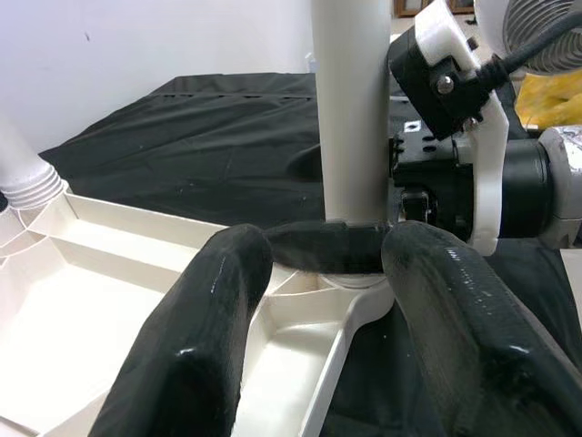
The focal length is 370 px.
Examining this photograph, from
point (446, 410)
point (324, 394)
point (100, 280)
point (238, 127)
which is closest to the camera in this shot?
point (446, 410)

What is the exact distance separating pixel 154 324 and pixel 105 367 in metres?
0.197

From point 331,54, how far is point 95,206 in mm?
275

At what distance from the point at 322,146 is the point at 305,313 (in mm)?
97

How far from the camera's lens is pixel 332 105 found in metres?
0.174

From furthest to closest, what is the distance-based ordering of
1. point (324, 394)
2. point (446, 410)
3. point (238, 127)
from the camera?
1. point (238, 127)
2. point (324, 394)
3. point (446, 410)

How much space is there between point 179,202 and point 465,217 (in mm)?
277

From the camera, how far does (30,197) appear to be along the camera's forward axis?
0.321 m

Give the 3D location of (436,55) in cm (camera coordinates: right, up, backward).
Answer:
(5.1, 5.9, -13.3)

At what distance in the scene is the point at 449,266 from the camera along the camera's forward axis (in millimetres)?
68

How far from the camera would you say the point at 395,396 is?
0.192 metres

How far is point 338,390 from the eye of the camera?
20.1 cm

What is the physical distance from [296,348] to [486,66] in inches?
6.47

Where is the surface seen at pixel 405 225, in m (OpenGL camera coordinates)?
(0.028, -0.002, -0.092)

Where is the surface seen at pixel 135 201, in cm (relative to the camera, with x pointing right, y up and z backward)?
(-16.7, 1.7, -38.6)

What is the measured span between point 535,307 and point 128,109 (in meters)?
0.678

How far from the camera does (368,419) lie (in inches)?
7.30

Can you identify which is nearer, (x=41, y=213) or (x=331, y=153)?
(x=331, y=153)

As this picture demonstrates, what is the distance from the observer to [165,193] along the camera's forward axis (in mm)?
389

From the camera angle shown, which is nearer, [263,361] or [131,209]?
[263,361]

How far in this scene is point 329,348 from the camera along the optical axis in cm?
20.3

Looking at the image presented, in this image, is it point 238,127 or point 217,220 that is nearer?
point 217,220

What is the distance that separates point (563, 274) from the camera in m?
0.240
